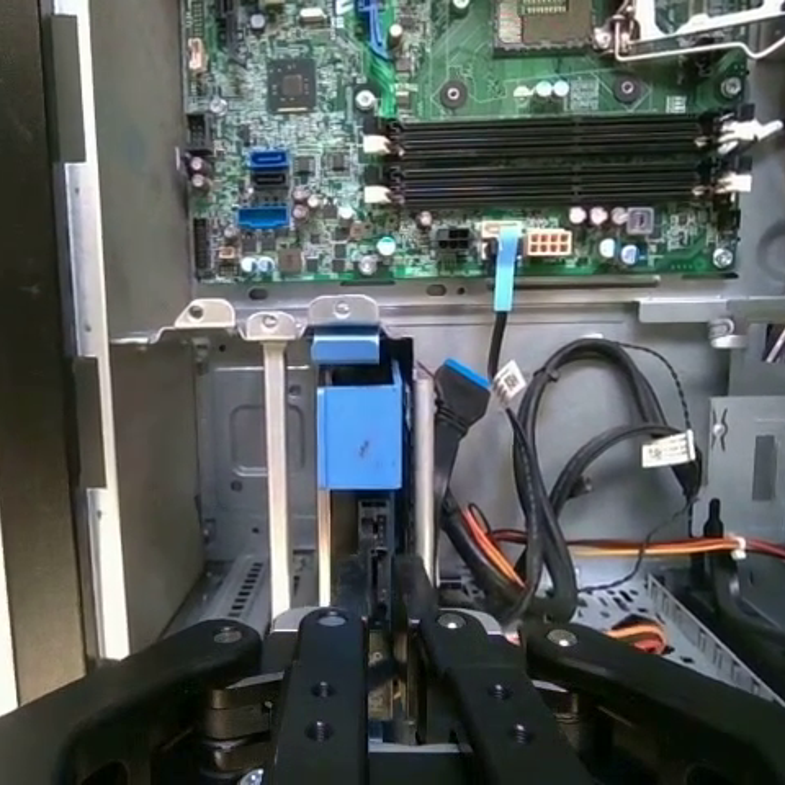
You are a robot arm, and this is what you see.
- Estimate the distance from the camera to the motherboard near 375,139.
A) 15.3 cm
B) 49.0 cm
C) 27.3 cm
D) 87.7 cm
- C
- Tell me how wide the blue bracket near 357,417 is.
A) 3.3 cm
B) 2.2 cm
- B
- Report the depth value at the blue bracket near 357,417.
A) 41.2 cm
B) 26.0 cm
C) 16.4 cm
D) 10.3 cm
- C
